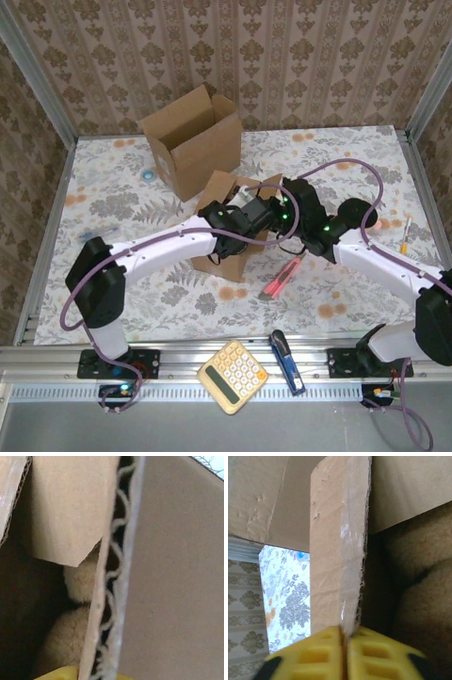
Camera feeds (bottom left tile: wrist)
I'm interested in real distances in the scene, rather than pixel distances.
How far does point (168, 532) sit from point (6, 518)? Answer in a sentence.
Measured in 3D, the distance from point (6, 518) to point (168, 532) is 0.08 m.
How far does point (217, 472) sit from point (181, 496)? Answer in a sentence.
Measured in 3D, the distance from point (181, 496) to point (217, 472) is 0.13 m.
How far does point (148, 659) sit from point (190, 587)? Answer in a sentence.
Measured in 3D, the distance from point (190, 587) to point (148, 659) is 0.05 m.
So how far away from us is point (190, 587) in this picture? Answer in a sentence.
The camera sees point (190, 587) at a depth of 0.16 m.
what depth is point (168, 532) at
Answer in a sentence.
Measured from the camera, point (168, 532) is 0.14 m away.
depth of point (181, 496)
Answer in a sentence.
The distance between the lens and point (181, 496) is 0.14 m.
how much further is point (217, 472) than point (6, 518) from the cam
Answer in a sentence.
Relative to the camera, point (217, 472) is deeper than point (6, 518) by 0.11 m.
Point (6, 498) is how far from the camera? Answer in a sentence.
Point (6, 498) lies at roughly 0.15 m from the camera.
